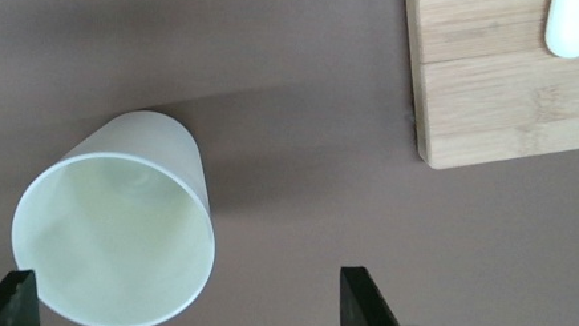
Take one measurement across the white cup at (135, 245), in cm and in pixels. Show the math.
Actual span ≈ 7.6 cm
Opposite edges: (69, 152), (181, 309)
Span in pixels = sqrt((181 - 69)^2 + (309 - 152)^2) = 193 px
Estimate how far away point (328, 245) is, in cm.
28.1
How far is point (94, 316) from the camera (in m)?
0.205
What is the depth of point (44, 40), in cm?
25.4
